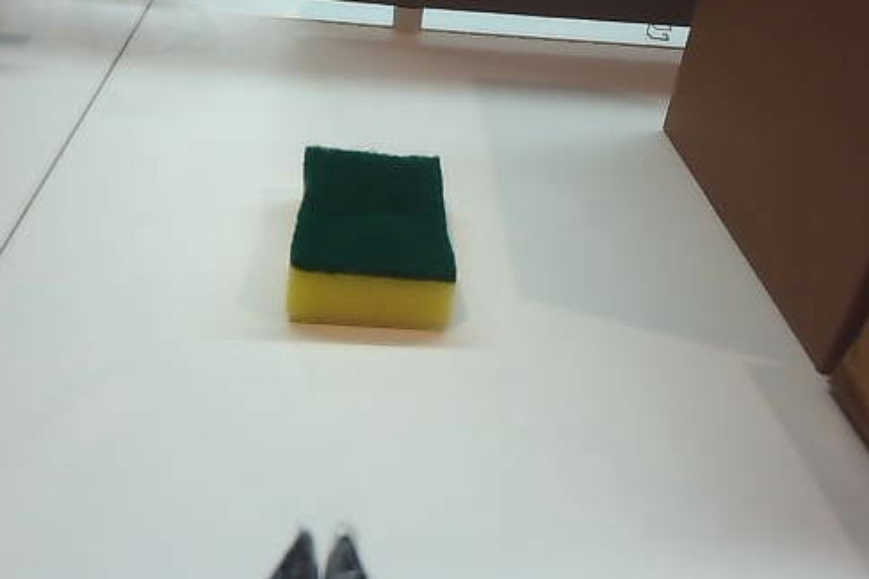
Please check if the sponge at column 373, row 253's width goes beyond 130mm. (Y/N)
N.
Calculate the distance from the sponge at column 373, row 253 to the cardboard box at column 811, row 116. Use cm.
It comes to 20.4cm.
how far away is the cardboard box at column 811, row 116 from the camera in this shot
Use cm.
36.1cm or so.
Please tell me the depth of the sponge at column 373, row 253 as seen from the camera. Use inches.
13.3in or so.
